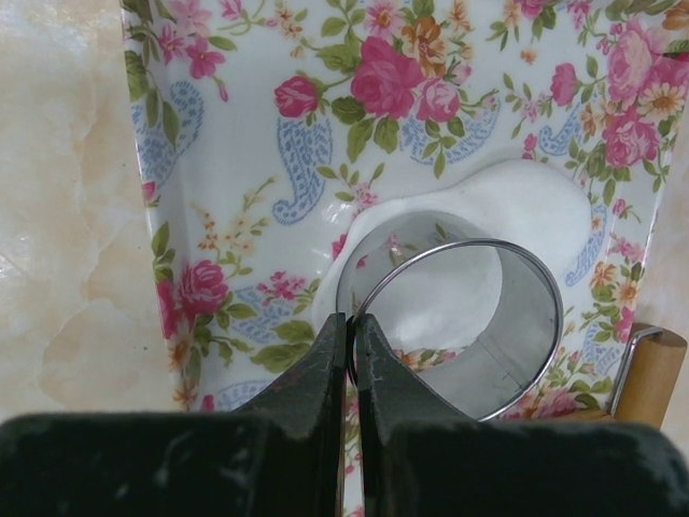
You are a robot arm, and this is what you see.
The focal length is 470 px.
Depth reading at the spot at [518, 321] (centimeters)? 18
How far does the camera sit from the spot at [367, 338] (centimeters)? 12
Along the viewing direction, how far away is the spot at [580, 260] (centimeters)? 22
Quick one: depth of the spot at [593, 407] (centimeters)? 25
